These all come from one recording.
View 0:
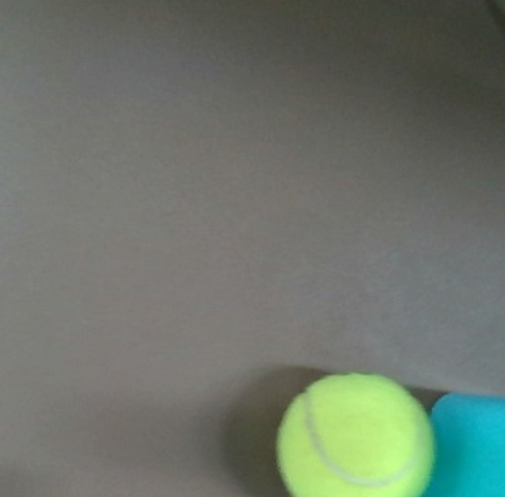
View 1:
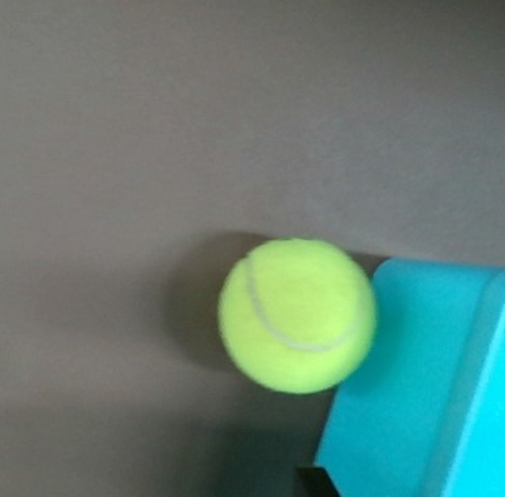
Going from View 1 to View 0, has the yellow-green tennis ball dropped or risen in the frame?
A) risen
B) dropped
B
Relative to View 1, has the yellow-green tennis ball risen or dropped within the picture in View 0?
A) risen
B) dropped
B
